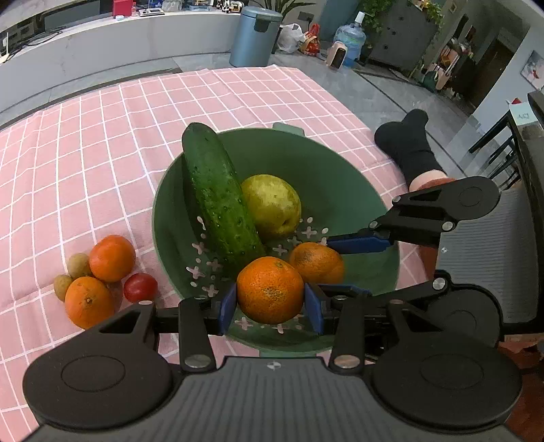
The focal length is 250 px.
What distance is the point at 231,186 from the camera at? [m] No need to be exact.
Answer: 0.18 m
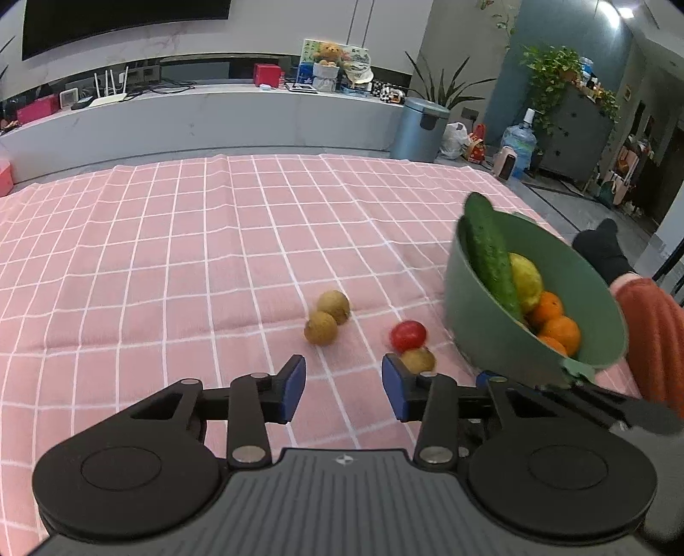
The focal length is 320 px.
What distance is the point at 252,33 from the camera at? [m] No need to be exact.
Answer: 1.26 m
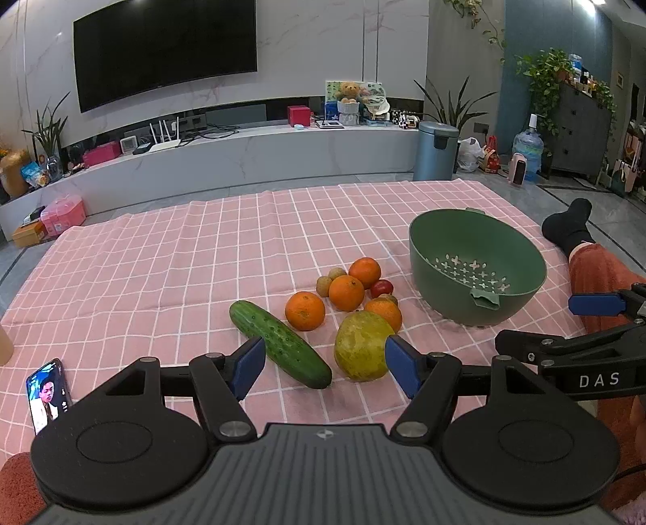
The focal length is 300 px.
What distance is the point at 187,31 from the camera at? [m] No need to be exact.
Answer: 1.21 m
